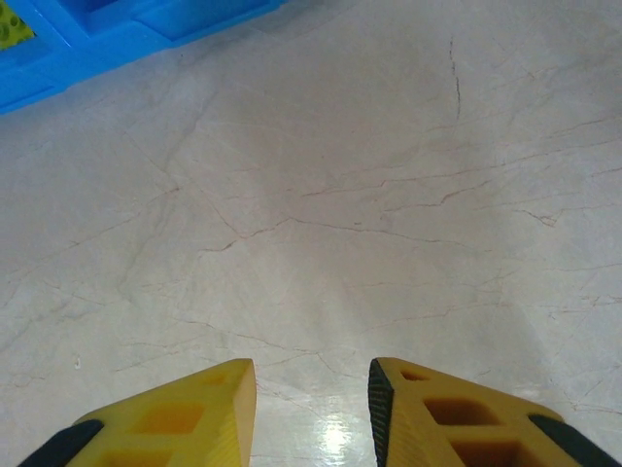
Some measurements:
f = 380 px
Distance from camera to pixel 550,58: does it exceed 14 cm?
yes

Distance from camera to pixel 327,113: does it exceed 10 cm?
yes

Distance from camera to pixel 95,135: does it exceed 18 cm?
yes

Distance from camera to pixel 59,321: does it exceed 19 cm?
yes

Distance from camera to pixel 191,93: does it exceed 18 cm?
yes

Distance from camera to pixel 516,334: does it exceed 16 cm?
yes

